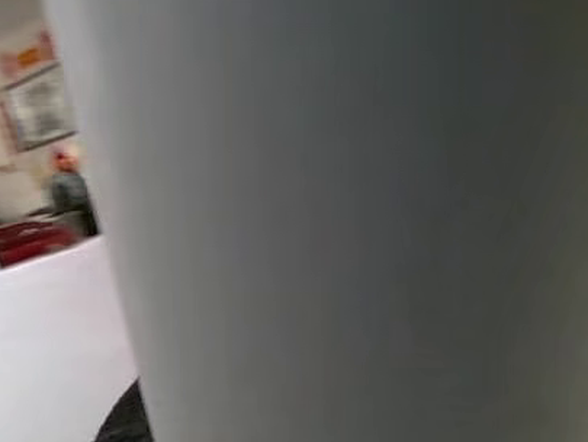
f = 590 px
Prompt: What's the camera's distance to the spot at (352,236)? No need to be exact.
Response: 4 centimeters

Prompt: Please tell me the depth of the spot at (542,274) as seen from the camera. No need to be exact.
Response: 4 centimeters

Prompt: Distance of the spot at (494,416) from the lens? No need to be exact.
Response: 5 centimeters

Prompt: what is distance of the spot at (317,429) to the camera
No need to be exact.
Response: 5 centimeters

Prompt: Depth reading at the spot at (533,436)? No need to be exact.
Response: 5 centimeters

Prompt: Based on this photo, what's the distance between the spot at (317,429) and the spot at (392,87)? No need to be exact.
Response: 3 centimeters

